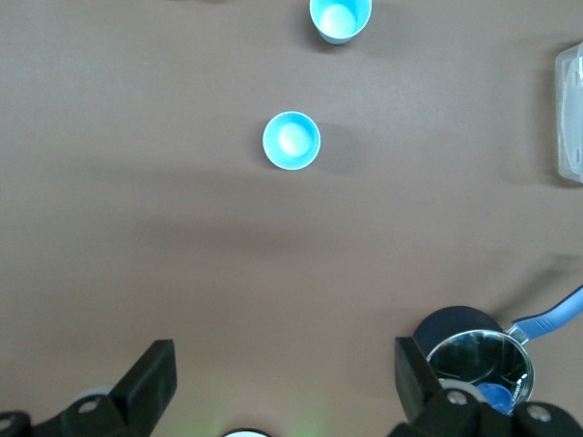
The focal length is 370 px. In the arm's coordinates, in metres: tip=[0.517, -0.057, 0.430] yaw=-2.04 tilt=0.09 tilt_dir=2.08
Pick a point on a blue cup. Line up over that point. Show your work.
Blue cup: pixel (292, 140)
Where the gripper would land: (315, 192)
Error right in the picture ~ -0.034 m
Error up in the picture ~ 0.082 m
Picture right, in the arm's axes = (cos(yaw), sin(yaw)) = (cos(-2.04), sin(-2.04)) = (-0.452, -0.892)
Picture up, in the arm's axes = (-sin(yaw), cos(yaw)) = (0.892, -0.452)
Move = error right * picture right + error up * picture up = -0.034 * (-0.452, -0.892) + 0.082 * (0.892, -0.452) = (0.089, -0.007) m
Target = tip + move = (0.517, -0.057) + (0.089, -0.007) = (0.606, -0.064) m
Length of the move = sqrt(0.089**2 + (-0.007)**2) = 0.089 m
Lined up before moving (within 0.02 m)? 0.089 >= 0.02, so no
